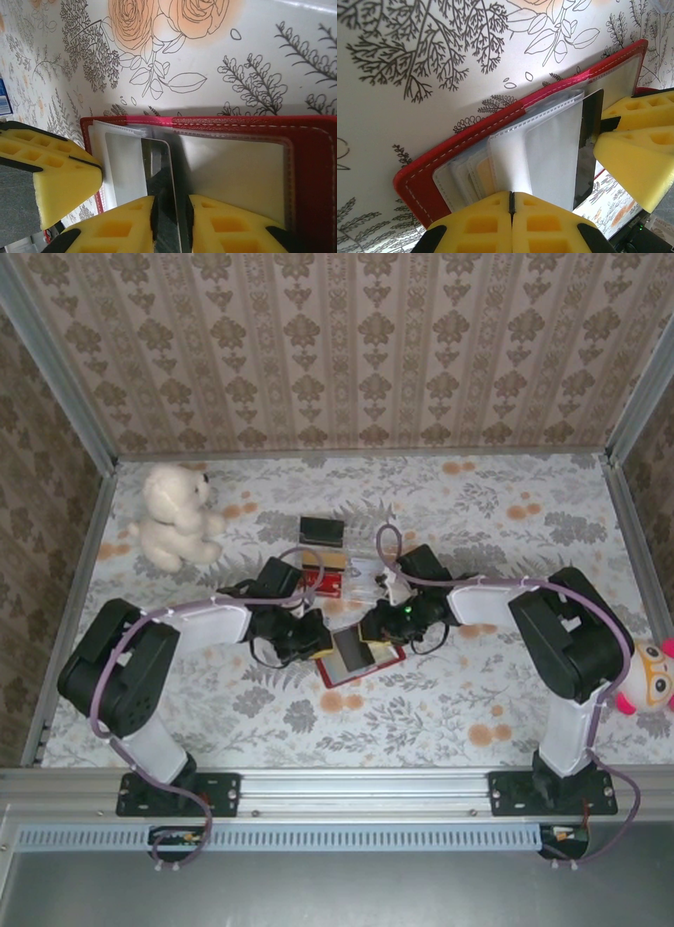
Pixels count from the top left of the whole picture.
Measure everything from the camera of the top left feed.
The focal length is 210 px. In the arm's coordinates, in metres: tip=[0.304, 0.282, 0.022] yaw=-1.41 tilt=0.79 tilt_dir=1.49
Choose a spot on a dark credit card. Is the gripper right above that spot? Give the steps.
Dark credit card: pixel (161, 168)
Where the gripper would land: (176, 202)
Gap right in the picture ≈ -0.009 m
Gap up in the picture ≈ 0.015 m
Picture right, in the arm's axes = (cos(yaw), sin(yaw)) = (cos(-1.41), sin(-1.41)) = (0.160, -0.987)
Picture up, in the arm's axes = (-sin(yaw), cos(yaw)) = (0.987, 0.160)
Move = gap right × picture right + gap up × picture up = -0.009 × (0.160, -0.987) + 0.015 × (0.987, 0.160) = (0.013, 0.011) m
New position = tip + move = (0.304, 0.282) + (0.013, 0.011) = (0.317, 0.293) m
Length of the move = √(0.013² + 0.011²) = 0.017 m
Lined up (within 0.02 m)? 0.017 < 0.02, so yes
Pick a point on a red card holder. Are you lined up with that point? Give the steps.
Red card holder: pixel (310, 158)
Where the gripper would land: (176, 202)
Gap right in the picture ≈ 0.048 m
Gap up in the picture ≈ 0.035 m
Picture right, in the arm's axes = (cos(yaw), sin(yaw)) = (cos(-1.41), sin(-1.41)) = (0.160, -0.987)
Picture up, in the arm's axes = (-sin(yaw), cos(yaw)) = (0.987, 0.160)
Move = gap right × picture right + gap up × picture up = 0.048 × (0.160, -0.987) + 0.035 × (0.987, 0.160) = (0.042, -0.042) m
New position = tip + move = (0.304, 0.282) + (0.042, -0.042) = (0.346, 0.240) m
Length of the move = √(0.042² + (-0.042)²) = 0.059 m
Lined up (within 0.02 m)? 0.059 ≥ 0.02, so no
